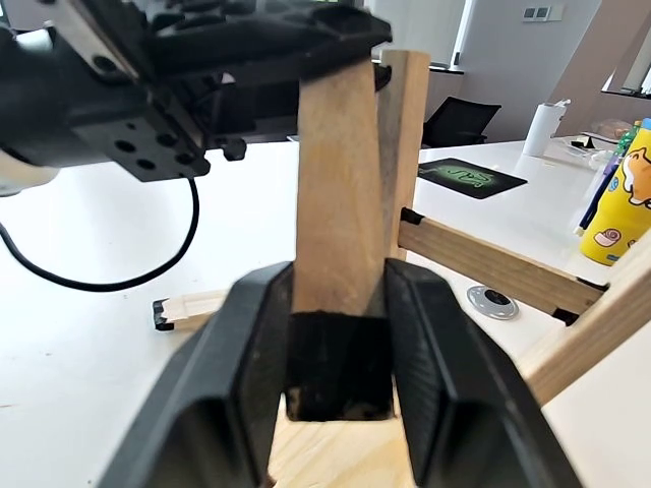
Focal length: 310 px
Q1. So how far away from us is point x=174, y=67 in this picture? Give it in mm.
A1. ~98 millimeters

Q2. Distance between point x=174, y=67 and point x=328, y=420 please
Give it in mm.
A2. ~119 millimeters

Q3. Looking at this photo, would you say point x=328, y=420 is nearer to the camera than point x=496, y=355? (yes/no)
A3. no

